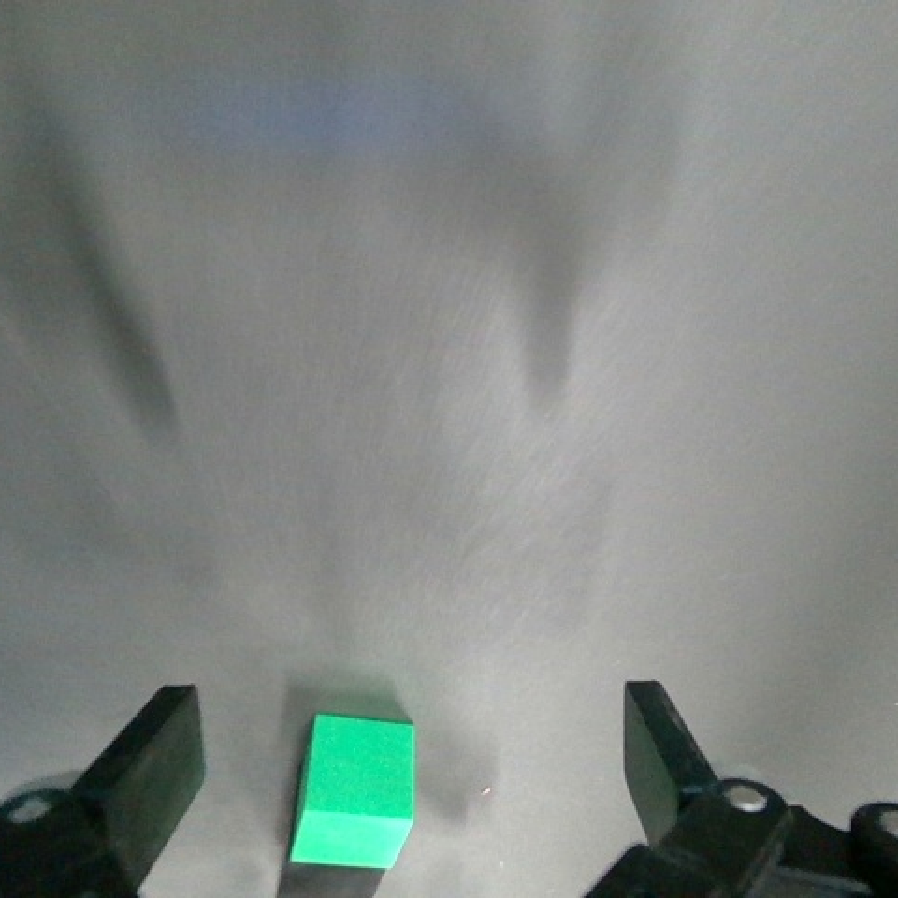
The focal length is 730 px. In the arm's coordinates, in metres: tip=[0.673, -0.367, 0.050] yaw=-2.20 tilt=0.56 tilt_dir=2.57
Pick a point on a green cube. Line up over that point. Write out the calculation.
Green cube: pixel (356, 784)
Going straight down, the gripper lands at: (415, 564)
Offset right in the picture ≈ -0.022 m
Offset up in the picture ≈ -0.070 m
Picture right, in the arm's axes = (cos(yaw), sin(yaw)) = (cos(-2.20), sin(-2.20)) = (-0.589, -0.808)
Picture up, in the arm's axes = (-sin(yaw), cos(yaw)) = (0.808, -0.589)
Move = offset right × picture right + offset up × picture up = -0.022 × (-0.589, -0.808) + (-0.070) × (0.808, -0.589) = (-0.044, 0.059) m
Goal = tip + move = (0.673, -0.367) + (-0.044, 0.059) = (0.629, -0.308) m
Distance to move = √((-0.044)² + 0.059²) = 0.074 m
Already lined up (within 0.02 m)? 0.074 ≥ 0.02, so no
